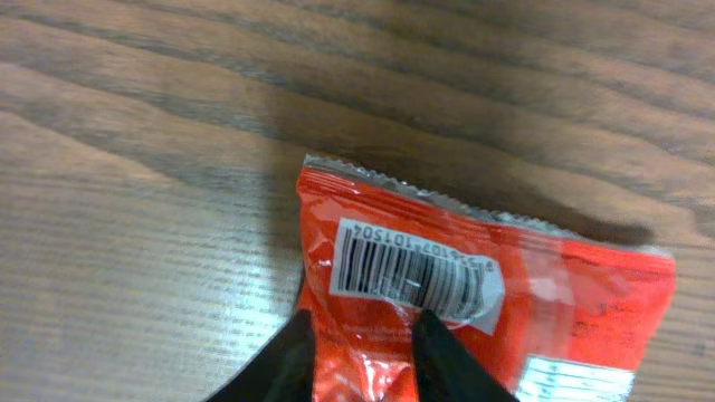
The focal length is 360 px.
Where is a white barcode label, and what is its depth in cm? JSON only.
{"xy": [396, 267], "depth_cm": 9.5}
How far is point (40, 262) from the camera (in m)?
0.117
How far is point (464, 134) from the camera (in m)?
0.111
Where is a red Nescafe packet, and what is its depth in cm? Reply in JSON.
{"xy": [550, 299], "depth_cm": 10.2}
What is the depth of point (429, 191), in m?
0.113
